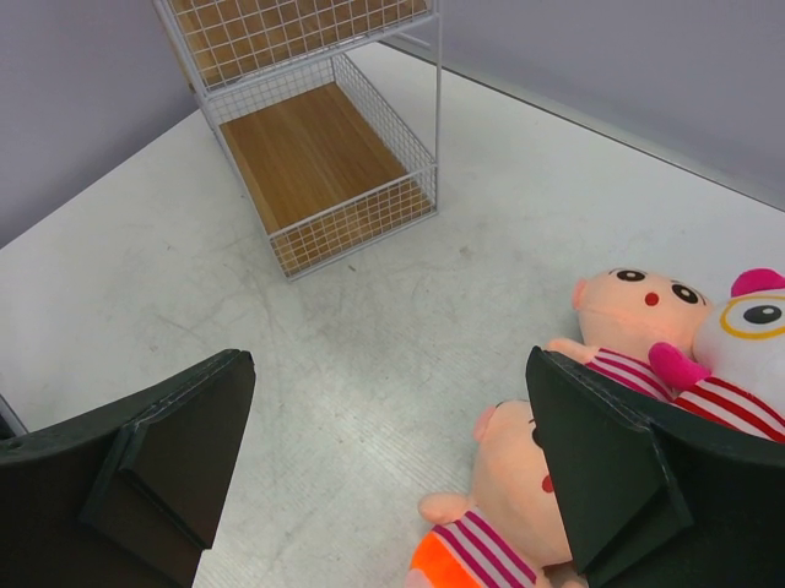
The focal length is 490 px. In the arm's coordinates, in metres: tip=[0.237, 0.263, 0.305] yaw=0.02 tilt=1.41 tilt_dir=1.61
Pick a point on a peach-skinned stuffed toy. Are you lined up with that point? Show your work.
Peach-skinned stuffed toy: at (631, 309)
Going straight down, the gripper lands at: (426, 500)
Gap right in the image ≈ 0.177 m
Gap up in the image ≈ 0.130 m
Image right, in the arm's axes = (cos(yaw), sin(yaw)) = (cos(0.02), sin(0.02)) = (1.000, 0.020)
Image up, in the arm's axes = (-sin(yaw), cos(yaw)) = (-0.020, 1.000)
Move = gap right × image right + gap up × image up = 0.177 × (1.000, 0.020) + 0.130 × (-0.020, 1.000) = (0.174, 0.134) m
Target = tip + move = (0.237, 0.263) + (0.174, 0.134) = (0.411, 0.397) m
Length of the move = √(0.174² + 0.134²) = 0.220 m
Lined up (within 0.02 m)? 0.220 ≥ 0.02, so no
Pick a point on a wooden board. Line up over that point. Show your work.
Wooden board: at (236, 37)
Going straight down, the gripper lands at: (426, 500)
Gap right in the image ≈ -0.105 m
Gap up in the image ≈ 0.253 m
Image right, in the arm's axes = (cos(yaw), sin(yaw)) = (cos(0.02), sin(0.02)) = (1.000, 0.020)
Image up, in the arm's axes = (-sin(yaw), cos(yaw)) = (-0.020, 1.000)
Move = gap right × image right + gap up × image up = -0.105 × (1.000, 0.020) + 0.253 × (-0.020, 1.000) = (-0.110, 0.251) m
Target = tip + move = (0.237, 0.263) + (-0.110, 0.251) = (0.127, 0.514) m
Length of the move = √((-0.110)² + 0.251²) = 0.274 m
Already lined up (within 0.02 m)? 0.274 ≥ 0.02, so no
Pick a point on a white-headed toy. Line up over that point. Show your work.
White-headed toy: at (734, 385)
Going straight down, the gripper lands at: (426, 500)
Gap right in the image ≈ 0.212 m
Gap up in the image ≈ 0.050 m
Image right, in the arm's axes = (cos(yaw), sin(yaw)) = (cos(0.02), sin(0.02)) = (1.000, 0.020)
Image up, in the arm's axes = (-sin(yaw), cos(yaw)) = (-0.020, 1.000)
Move = gap right × image right + gap up × image up = 0.212 × (1.000, 0.020) + 0.050 × (-0.020, 1.000) = (0.211, 0.054) m
Target = tip + move = (0.237, 0.263) + (0.211, 0.054) = (0.448, 0.317) m
Length of the move = √(0.211² + 0.054²) = 0.218 m
Already lined up (within 0.02 m)? 0.218 ≥ 0.02, so no
